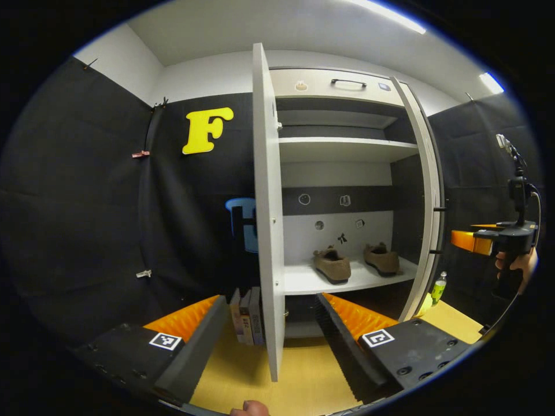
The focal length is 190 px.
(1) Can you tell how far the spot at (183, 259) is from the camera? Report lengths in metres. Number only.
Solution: 0.840
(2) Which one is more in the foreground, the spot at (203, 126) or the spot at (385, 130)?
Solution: spot at (385, 130)
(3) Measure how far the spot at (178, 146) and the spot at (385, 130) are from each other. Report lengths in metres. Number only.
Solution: 1.019
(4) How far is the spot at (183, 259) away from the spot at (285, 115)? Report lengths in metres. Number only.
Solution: 0.893
